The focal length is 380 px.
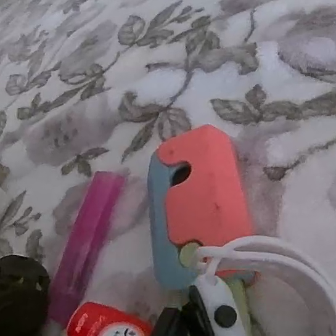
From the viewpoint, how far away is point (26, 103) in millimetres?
322

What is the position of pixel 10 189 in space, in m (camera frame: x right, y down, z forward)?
(-0.115, 0.012, 0.260)

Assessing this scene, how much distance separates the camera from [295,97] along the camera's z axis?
6.95 inches

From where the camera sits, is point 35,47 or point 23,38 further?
point 23,38

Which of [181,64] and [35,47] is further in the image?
[35,47]

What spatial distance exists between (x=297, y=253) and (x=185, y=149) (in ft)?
0.240

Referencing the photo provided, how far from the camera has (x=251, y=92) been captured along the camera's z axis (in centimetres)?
19.2

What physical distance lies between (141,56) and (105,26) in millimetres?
91

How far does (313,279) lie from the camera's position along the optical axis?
0.101 metres

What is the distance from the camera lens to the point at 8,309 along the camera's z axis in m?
0.159

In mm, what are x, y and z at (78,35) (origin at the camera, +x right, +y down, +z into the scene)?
(-93, -130, 352)

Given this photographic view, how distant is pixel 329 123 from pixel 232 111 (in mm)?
52

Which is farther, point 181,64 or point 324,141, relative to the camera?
point 181,64

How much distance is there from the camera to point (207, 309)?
0.293ft

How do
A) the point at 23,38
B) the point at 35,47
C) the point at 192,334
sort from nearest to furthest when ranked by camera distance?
1. the point at 192,334
2. the point at 35,47
3. the point at 23,38

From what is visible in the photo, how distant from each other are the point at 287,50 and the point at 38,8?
43.4 centimetres

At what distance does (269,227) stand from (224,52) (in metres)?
0.104

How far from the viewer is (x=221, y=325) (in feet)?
0.283

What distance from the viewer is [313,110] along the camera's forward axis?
0.167 m

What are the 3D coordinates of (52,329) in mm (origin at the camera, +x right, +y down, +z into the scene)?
(-62, 78, 174)

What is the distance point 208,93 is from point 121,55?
4.11 inches

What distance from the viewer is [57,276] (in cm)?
17.9

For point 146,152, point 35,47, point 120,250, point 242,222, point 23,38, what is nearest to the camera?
point 242,222
